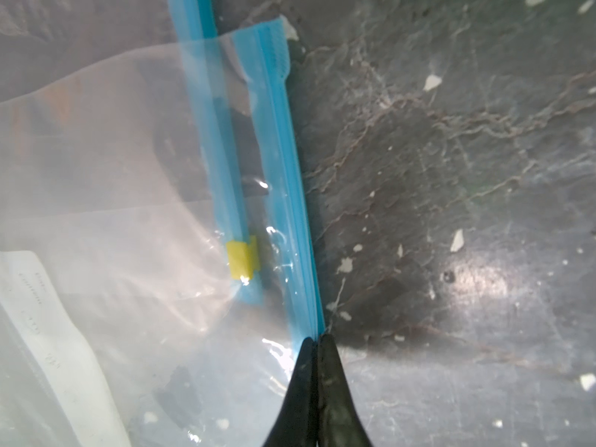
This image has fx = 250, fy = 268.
What's the depth to the blue zipper @ (290, 217) (cm)?
~8.8cm
how far away is the blue zipper @ (290, 217) from point (351, 237)
In cm, please.
~2.2cm
Point (382, 40) closer than 9cm to the lens? Yes or no?
yes
Tell me how far into the scene point (351, 237) sits, measured from the camera. In cm, please.
~8.4cm
Give me the direct distance from point (363, 116) to point (519, 22). In cm, please.
~4.2cm
